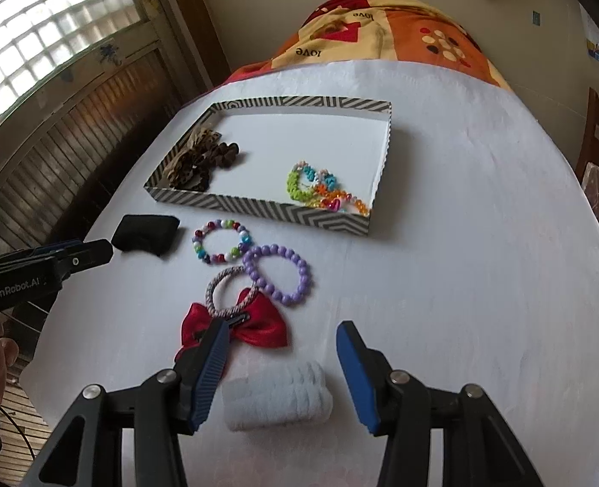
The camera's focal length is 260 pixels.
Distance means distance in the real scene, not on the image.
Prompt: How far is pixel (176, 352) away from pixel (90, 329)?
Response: 0.160 metres

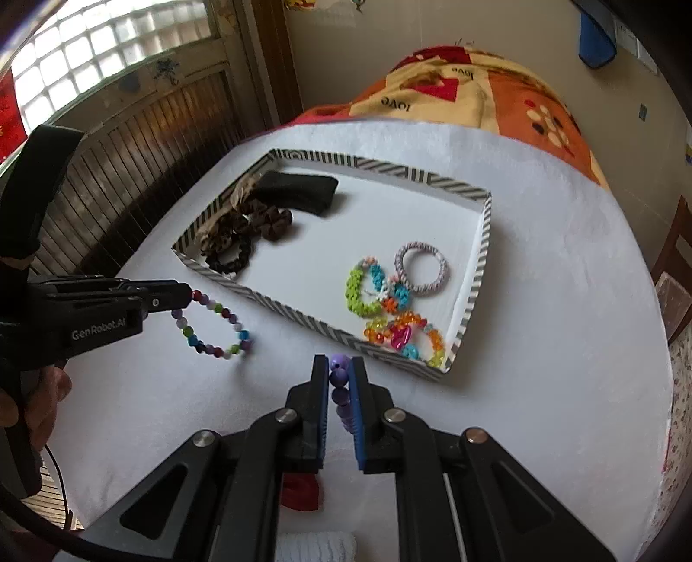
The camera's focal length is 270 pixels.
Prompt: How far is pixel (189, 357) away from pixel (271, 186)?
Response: 0.232 metres

